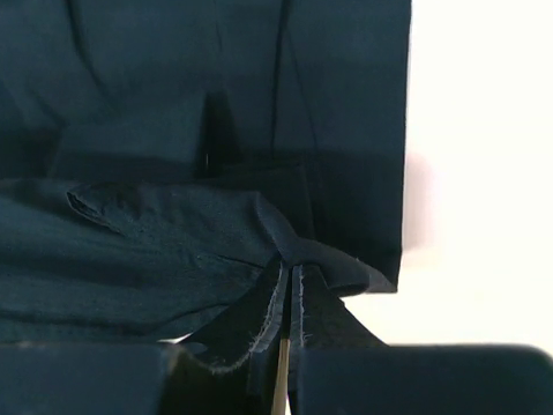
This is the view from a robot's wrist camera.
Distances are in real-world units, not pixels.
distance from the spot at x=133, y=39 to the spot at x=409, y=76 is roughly 145 millimetres
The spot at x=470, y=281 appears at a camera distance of 248 millimetres.
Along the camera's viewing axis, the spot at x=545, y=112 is 208 millimetres out.
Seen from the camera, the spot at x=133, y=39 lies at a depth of 246 millimetres.
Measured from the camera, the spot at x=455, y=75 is 213 millimetres away.
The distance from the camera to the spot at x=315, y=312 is 92 millimetres.
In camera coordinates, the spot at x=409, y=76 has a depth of 218 millimetres.
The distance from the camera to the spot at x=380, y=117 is 226 millimetres.
